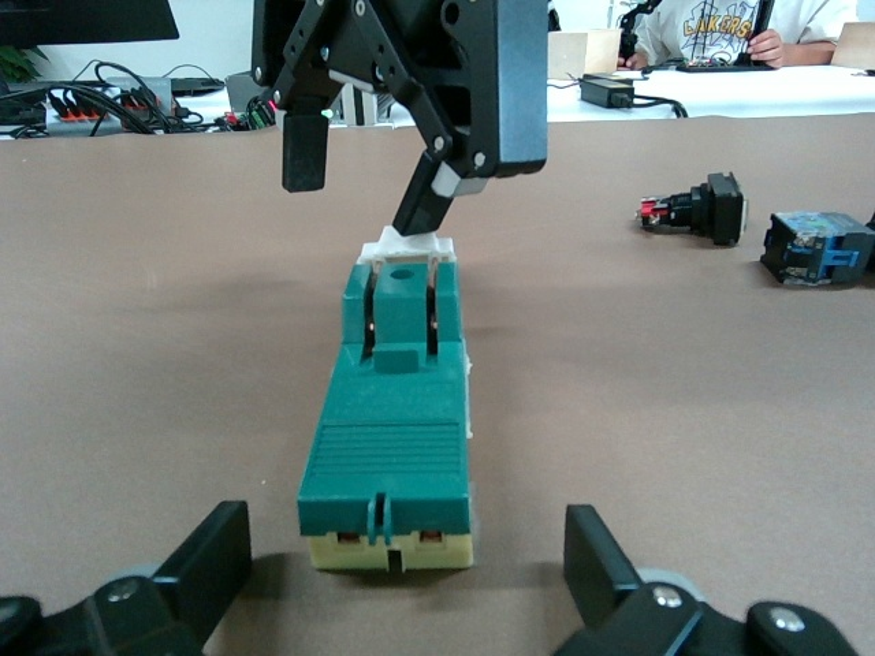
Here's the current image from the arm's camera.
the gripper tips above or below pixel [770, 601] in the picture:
Above.
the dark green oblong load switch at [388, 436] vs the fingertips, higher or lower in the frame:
Higher.
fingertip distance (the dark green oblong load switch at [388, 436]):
3.9 centimetres.
